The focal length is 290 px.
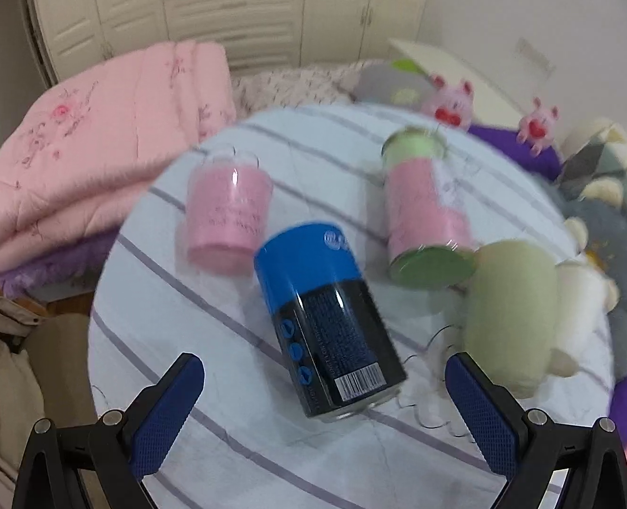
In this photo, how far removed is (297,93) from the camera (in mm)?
1116

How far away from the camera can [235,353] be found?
0.187 m

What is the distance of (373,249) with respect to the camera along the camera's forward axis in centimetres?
23.8

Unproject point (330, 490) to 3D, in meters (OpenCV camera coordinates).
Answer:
(0.010, 0.151, 0.142)

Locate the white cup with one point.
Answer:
(585, 301)

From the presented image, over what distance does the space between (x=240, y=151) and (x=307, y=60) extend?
1.713 meters

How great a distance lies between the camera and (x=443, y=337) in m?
0.202

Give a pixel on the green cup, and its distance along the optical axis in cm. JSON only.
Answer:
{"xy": [509, 315], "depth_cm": 15.4}

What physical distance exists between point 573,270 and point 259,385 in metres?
0.275

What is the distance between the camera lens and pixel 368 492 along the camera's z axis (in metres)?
0.141

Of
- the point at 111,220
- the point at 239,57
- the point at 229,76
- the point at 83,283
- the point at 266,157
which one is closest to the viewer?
the point at 266,157

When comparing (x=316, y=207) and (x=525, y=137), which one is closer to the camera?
(x=316, y=207)

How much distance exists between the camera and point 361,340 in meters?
0.141

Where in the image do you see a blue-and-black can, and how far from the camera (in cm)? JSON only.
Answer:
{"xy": [329, 320], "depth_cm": 14.5}

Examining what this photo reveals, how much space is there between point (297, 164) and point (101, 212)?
0.575 metres

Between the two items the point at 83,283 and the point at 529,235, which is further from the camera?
the point at 83,283

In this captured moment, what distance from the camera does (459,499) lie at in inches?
5.28

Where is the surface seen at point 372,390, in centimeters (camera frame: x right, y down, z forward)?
(2.8, 6.6, 12.9)

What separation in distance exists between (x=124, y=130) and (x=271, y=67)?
1314 mm

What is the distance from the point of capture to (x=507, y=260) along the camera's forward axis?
0.170m
